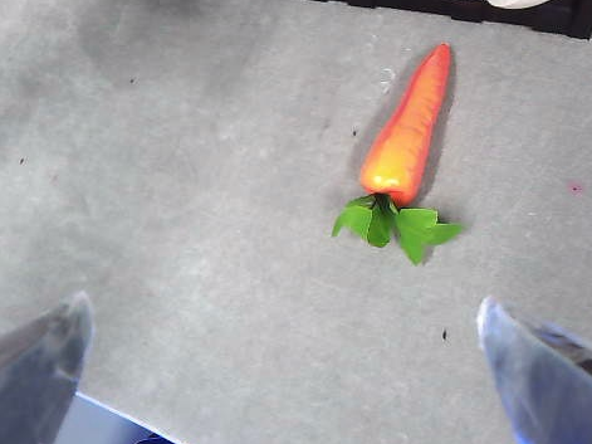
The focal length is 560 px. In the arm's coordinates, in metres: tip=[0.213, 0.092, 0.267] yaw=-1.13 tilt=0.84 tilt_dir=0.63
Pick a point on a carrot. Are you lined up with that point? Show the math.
Carrot: at (411, 130)
Going straight down, the gripper lands at: (371, 419)
Error right in the picture: about 0.042 m
Error up in the picture: about 0.186 m
Picture right, in the arm's axes = (cos(yaw), sin(yaw)) = (cos(-1.13), sin(-1.13)) = (0.427, -0.904)
Picture up, in the arm's axes = (-sin(yaw), cos(yaw)) = (0.904, 0.427)
Move = error right * picture right + error up * picture up = 0.042 * (0.427, -0.904) + 0.186 * (0.904, 0.427) = (0.186, 0.041) m
New position = tip + move = (0.213, 0.092) + (0.186, 0.041) = (0.399, 0.133) m
Length of the move = sqrt(0.186^2 + 0.041^2) = 0.190 m
Lined up (within 0.02 m)? 0.190 >= 0.02, so no
